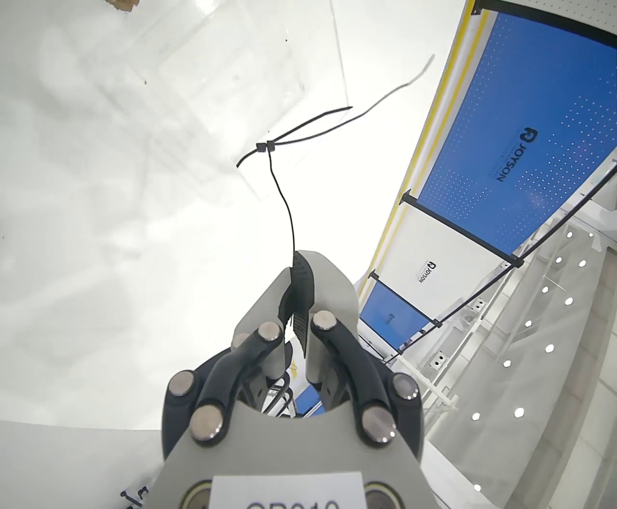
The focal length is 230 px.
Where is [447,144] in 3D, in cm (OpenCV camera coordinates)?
(94.6, -66.5, 162.1)

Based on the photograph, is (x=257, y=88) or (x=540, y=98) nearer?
(x=257, y=88)

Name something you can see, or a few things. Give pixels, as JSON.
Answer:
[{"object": "clear sheet", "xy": [202, 72]}, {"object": "zip tie", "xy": [263, 148]}]

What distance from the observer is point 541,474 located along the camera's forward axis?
260.4cm

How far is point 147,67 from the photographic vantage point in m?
0.123

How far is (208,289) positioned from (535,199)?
6.578 ft

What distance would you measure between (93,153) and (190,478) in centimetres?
16.0

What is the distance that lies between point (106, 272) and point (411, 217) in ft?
9.287

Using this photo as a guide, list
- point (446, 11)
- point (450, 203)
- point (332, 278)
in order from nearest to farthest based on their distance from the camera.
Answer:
point (332, 278), point (446, 11), point (450, 203)

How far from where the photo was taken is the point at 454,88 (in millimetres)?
1340

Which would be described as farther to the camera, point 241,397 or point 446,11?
point 446,11

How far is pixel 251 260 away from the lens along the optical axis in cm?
28.7

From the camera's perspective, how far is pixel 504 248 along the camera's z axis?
73.93 inches

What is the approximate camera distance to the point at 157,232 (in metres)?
0.180

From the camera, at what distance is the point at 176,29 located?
0.401 ft

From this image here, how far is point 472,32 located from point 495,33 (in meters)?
0.103

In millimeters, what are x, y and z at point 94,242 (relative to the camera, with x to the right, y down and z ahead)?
(-145, 2, 151)

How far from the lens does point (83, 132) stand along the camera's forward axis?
11.7cm
